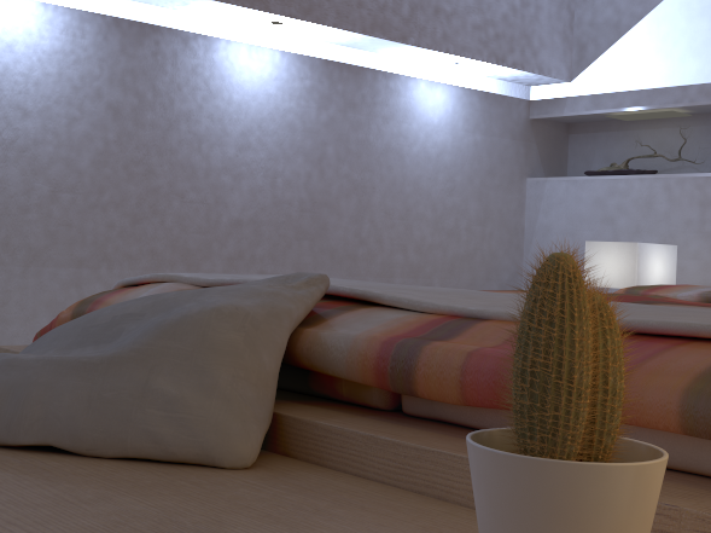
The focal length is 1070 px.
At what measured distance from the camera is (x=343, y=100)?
4.15 m

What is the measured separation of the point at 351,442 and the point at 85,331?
436 mm

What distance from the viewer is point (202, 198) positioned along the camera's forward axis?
3.72 metres

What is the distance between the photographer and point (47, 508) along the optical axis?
3.42ft

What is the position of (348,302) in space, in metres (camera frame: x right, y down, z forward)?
(-0.01, 0.06, 1.65)

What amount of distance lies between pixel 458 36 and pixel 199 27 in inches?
43.7

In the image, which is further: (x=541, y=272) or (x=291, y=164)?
(x=291, y=164)

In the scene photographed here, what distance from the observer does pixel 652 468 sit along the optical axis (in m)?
0.75

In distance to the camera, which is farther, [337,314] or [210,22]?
[210,22]

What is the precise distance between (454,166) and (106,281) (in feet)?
5.69

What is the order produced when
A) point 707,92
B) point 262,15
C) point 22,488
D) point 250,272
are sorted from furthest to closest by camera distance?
point 707,92, point 250,272, point 262,15, point 22,488

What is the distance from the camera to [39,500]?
3.51 ft

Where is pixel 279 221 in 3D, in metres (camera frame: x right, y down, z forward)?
(-0.28, -0.17, 3.96)

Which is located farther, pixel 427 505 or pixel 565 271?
pixel 427 505

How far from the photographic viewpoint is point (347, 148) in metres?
4.17

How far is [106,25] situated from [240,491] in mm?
2584

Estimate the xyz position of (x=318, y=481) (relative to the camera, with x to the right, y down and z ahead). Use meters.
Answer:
(-0.04, 0.25, 1.24)

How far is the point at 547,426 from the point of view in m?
0.76

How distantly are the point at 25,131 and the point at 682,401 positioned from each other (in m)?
2.63

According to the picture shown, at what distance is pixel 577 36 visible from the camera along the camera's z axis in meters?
4.74

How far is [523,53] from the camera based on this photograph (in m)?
4.53

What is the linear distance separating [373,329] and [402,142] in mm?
2992

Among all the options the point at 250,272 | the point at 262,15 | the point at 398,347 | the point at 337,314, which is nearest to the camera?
the point at 398,347
